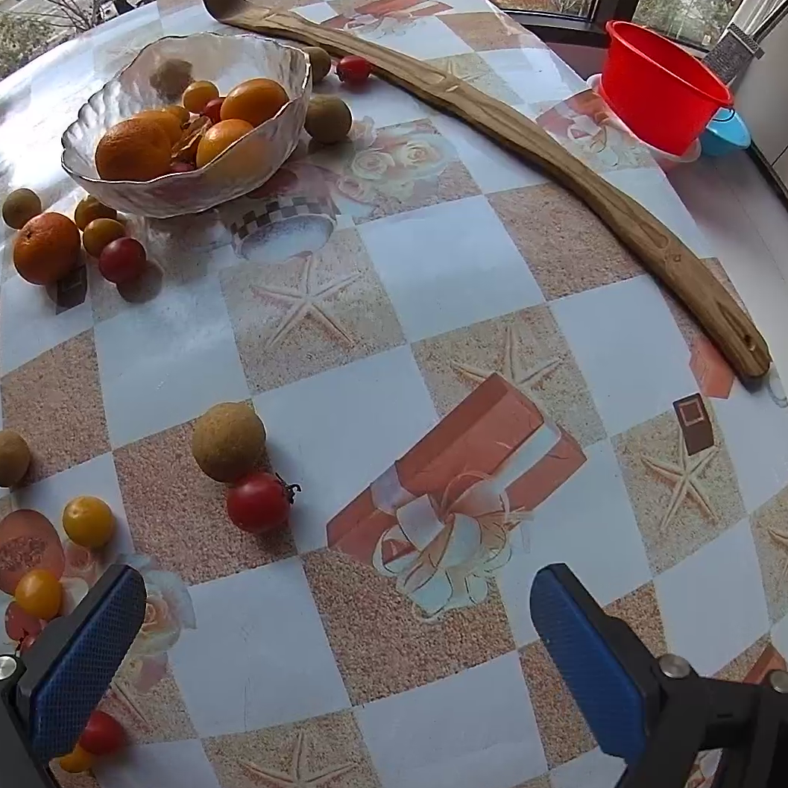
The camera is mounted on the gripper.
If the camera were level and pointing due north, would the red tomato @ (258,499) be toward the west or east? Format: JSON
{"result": "west"}

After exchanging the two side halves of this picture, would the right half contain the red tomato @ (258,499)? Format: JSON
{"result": "yes"}

